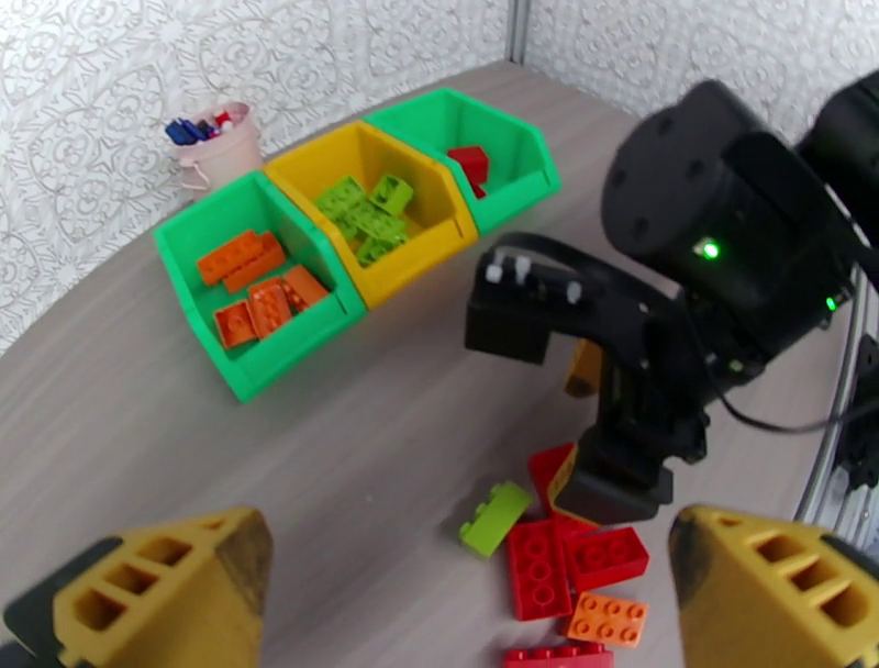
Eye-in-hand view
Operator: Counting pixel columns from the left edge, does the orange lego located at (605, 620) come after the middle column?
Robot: yes
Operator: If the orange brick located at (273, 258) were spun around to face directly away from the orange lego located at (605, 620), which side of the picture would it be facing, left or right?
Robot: left
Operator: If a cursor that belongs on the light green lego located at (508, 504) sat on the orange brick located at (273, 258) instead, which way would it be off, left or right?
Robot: left
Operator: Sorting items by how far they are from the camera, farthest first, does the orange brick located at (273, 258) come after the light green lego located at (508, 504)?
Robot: no
